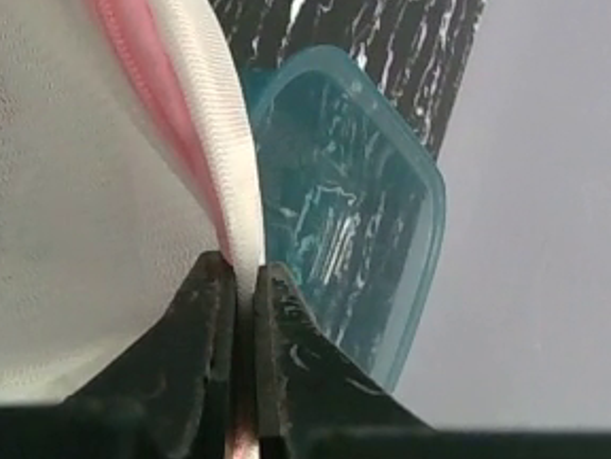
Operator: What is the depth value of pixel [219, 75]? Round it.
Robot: Estimated at 13cm.
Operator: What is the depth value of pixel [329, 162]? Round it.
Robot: Estimated at 65cm.
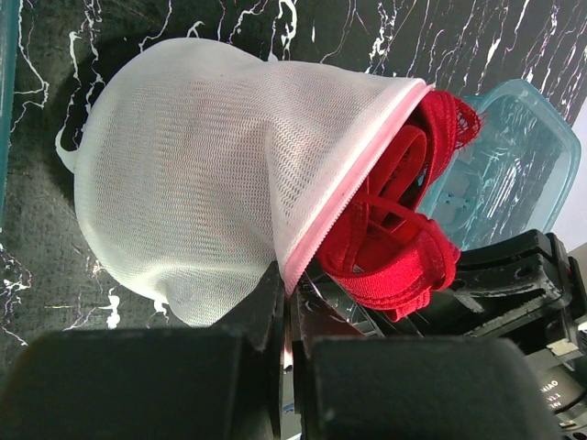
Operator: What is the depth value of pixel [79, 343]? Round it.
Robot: Estimated at 3cm.
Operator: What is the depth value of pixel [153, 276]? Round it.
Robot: Estimated at 16cm.
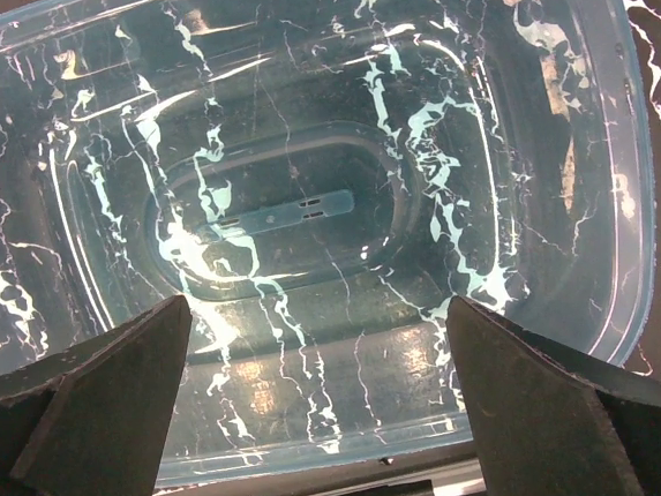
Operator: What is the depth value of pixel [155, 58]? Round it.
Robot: Estimated at 28cm.
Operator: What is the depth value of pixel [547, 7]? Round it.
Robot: Estimated at 26cm.
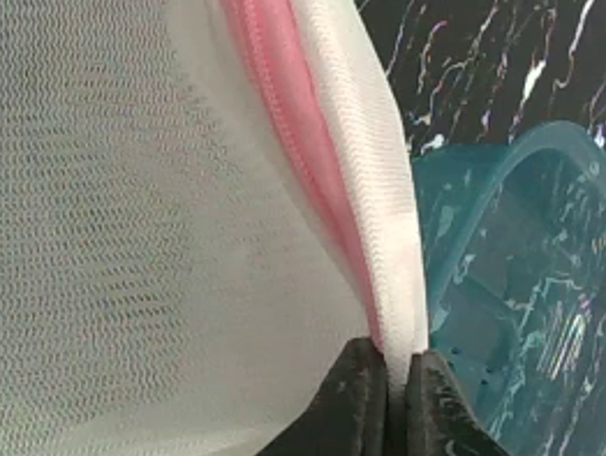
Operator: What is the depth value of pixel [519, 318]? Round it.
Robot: Estimated at 60cm.
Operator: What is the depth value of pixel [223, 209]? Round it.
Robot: Estimated at 17cm.
